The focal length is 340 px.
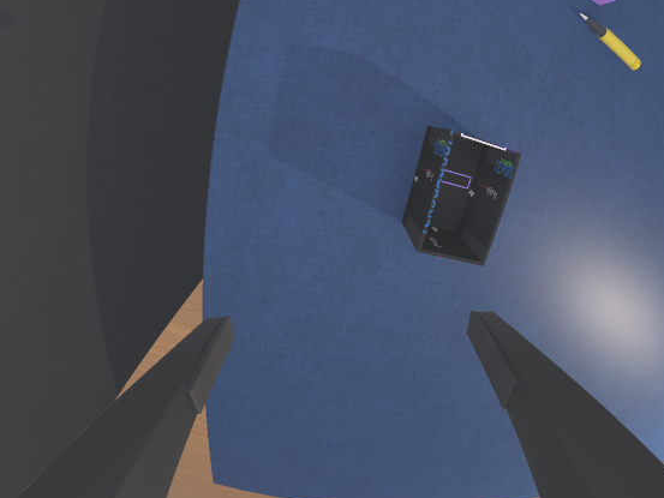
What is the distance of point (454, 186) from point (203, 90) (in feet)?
2.70

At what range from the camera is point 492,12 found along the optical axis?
0.24 meters

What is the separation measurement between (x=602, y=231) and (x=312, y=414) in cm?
43.7

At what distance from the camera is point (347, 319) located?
366 mm

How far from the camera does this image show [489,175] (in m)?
0.27

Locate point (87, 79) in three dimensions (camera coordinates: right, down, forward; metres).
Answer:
(-0.380, -0.260, 0.390)

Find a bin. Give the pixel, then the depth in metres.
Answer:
[460, 195], 0.306 metres

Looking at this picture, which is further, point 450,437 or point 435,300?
point 450,437

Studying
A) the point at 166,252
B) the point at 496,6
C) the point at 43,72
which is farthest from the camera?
the point at 166,252

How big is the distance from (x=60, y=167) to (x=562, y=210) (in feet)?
2.18

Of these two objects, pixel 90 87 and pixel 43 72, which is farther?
pixel 90 87

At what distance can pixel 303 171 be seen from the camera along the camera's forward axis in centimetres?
30.7

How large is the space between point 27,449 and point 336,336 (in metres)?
0.55

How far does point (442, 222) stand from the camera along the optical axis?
31.7 cm

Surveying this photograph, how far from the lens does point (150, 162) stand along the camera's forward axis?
26.66 inches

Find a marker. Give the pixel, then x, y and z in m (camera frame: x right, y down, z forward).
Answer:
(614,43), at (0.290, -0.211, 0.222)

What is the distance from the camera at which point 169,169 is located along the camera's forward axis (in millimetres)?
784

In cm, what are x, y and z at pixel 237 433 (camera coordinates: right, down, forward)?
(-14.4, 28.1, 45.5)

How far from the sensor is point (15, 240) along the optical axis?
32.2 cm
